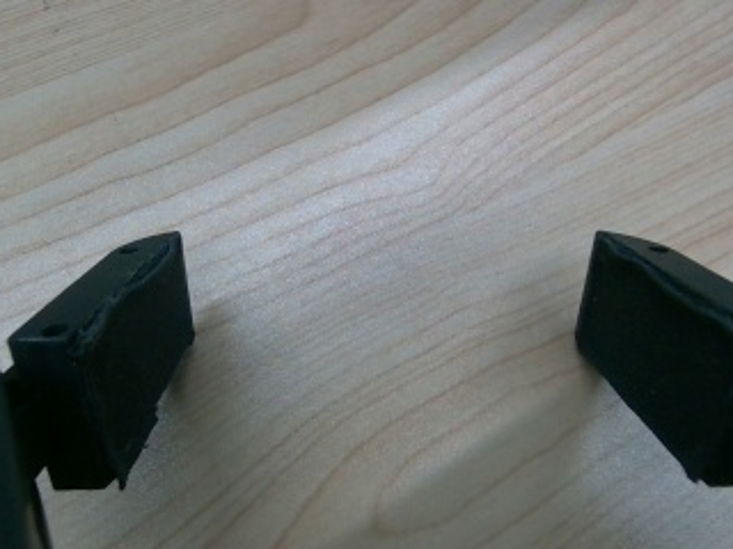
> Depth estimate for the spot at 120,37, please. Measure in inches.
Along the camera's viewing axis, the spot at 120,37 is 5.2 in out.
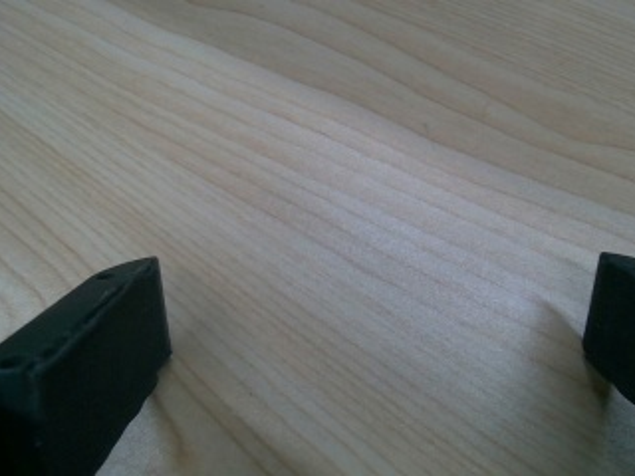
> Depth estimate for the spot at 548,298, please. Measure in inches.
Along the camera's viewing axis, the spot at 548,298 is 3.9 in out.
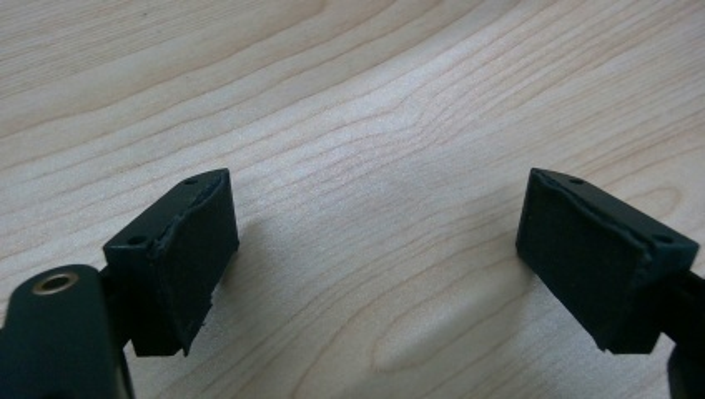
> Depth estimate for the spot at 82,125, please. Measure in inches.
Along the camera's viewing axis, the spot at 82,125 is 4.6 in out.
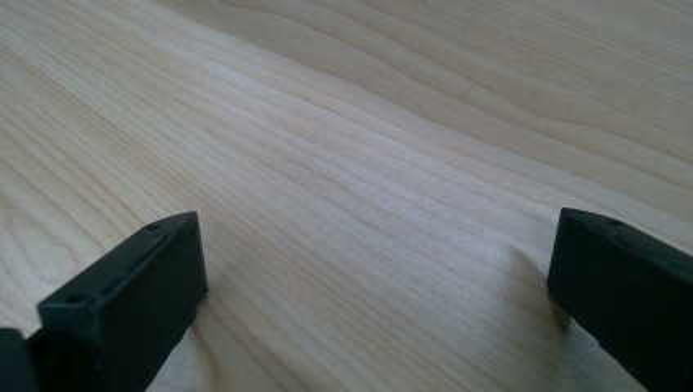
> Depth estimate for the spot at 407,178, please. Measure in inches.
Along the camera's viewing axis, the spot at 407,178 is 4.4 in out.
